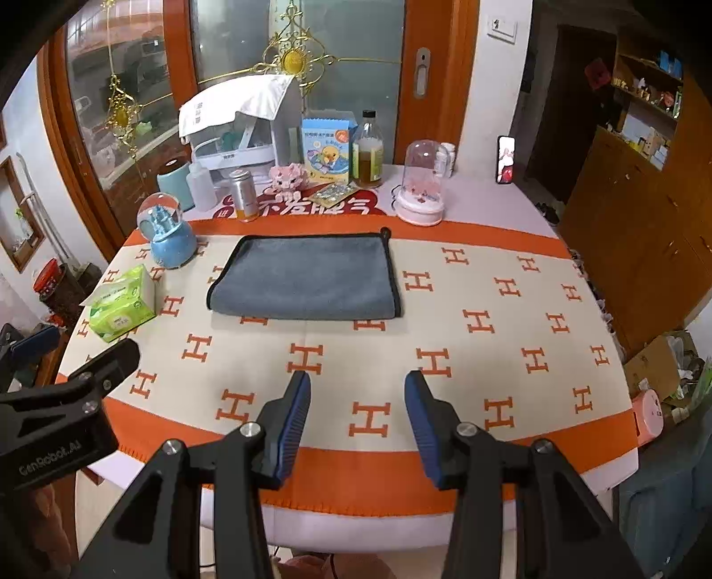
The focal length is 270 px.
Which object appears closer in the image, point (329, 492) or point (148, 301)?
point (329, 492)

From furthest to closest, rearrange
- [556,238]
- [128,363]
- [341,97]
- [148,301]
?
[341,97] > [556,238] > [148,301] > [128,363]

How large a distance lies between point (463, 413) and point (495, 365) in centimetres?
9.2

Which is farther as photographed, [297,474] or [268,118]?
[268,118]

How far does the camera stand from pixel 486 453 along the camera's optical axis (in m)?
0.067

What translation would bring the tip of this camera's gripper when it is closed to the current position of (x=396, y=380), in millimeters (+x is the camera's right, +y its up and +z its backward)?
(50, -59, -213)

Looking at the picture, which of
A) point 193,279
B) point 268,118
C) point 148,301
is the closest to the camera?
point 148,301

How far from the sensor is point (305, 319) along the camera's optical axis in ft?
1.281

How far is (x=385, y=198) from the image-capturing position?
60.9 cm

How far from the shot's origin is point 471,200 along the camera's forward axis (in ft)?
2.070

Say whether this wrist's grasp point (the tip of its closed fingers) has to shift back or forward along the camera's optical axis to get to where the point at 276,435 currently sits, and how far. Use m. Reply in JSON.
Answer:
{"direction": "back", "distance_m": 0.049}

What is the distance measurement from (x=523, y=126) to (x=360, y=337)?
318.4 centimetres

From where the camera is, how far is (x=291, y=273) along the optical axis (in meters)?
0.437

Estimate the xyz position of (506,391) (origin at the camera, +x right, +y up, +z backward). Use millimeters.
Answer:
(209, -119, -327)

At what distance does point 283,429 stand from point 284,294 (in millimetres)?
335

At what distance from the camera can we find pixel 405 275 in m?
0.454

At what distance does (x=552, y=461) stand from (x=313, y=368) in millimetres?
316

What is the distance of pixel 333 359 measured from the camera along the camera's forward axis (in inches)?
14.11

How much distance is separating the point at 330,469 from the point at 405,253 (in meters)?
0.376

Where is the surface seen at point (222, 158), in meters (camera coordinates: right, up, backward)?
(-0.347, 0.380, -0.567)

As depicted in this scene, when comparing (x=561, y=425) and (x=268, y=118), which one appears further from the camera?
(x=268, y=118)

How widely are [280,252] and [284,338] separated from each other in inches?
6.88

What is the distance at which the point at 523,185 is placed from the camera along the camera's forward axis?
93.27 inches

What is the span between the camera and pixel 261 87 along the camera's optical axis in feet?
1.480

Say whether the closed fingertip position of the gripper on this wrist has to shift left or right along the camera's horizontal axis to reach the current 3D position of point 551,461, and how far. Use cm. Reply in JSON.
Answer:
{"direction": "right", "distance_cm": 5.9}

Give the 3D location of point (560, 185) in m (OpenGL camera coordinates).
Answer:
(2.188, 1.299, -2.116)

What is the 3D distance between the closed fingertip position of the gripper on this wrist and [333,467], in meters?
0.207
